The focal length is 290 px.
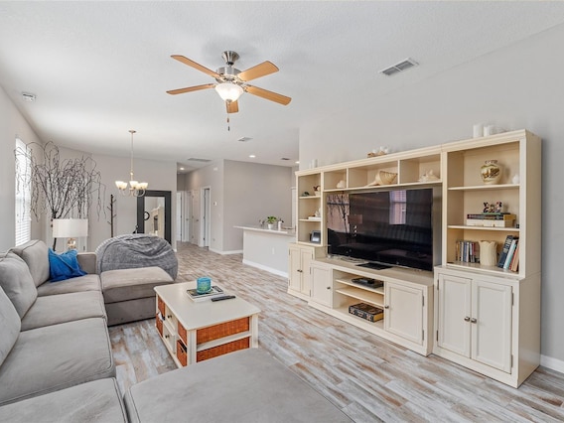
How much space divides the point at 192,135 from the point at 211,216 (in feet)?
12.5

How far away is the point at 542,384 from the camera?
7.04 feet

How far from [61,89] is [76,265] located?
211cm

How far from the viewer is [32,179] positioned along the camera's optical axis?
15.0 ft

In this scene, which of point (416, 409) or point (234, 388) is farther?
point (416, 409)

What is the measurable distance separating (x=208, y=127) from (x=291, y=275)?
286 cm

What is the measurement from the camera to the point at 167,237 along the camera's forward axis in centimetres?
864

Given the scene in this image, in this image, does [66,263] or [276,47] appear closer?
[276,47]

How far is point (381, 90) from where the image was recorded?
3484 millimetres

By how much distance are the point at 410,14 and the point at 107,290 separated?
379cm

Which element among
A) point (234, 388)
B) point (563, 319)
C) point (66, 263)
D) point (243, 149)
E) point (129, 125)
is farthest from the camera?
point (243, 149)

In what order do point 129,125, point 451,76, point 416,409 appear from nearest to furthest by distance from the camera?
point 416,409 < point 451,76 < point 129,125

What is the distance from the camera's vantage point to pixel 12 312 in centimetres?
185

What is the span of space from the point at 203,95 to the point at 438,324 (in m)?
3.56

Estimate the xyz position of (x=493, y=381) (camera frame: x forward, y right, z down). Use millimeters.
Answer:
(2193, 1583, 1277)

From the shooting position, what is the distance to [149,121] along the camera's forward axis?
4.73 metres

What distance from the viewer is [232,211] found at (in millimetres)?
8421

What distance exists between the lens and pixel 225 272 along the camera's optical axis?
19.5 feet

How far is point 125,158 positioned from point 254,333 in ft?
23.9

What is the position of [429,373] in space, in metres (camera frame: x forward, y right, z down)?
(2.30, 1.16, 1.28)

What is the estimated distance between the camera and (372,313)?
10.4 ft

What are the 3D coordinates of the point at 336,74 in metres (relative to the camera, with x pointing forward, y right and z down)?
(3.09, 0.57, -1.44)
